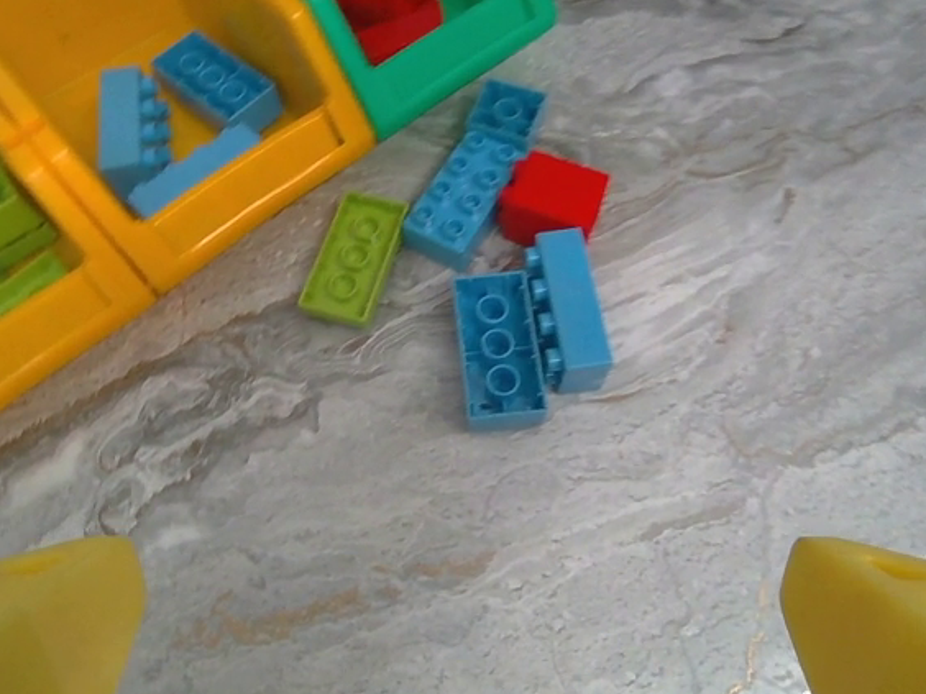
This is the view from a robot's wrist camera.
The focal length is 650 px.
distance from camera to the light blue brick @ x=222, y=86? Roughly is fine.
32 cm
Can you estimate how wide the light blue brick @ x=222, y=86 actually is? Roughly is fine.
3 cm
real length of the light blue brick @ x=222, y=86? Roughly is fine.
7 cm
